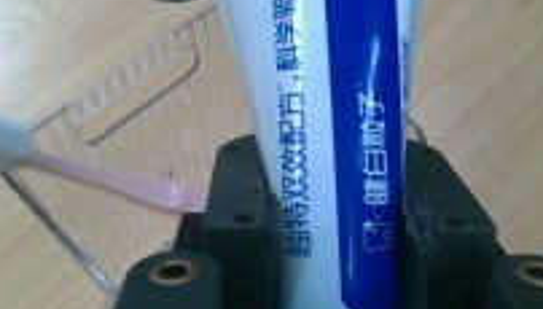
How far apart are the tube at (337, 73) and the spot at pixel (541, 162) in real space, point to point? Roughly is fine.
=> ~11 in
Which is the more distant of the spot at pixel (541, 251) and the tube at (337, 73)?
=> the spot at pixel (541, 251)
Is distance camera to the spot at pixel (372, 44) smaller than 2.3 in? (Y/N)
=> N
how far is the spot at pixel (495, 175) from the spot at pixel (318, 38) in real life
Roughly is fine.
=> ~10 in
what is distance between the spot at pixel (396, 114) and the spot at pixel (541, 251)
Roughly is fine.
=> ~9 in
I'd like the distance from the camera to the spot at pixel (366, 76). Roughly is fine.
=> ~3 in
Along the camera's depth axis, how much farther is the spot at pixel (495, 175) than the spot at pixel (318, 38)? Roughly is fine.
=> ~9 in
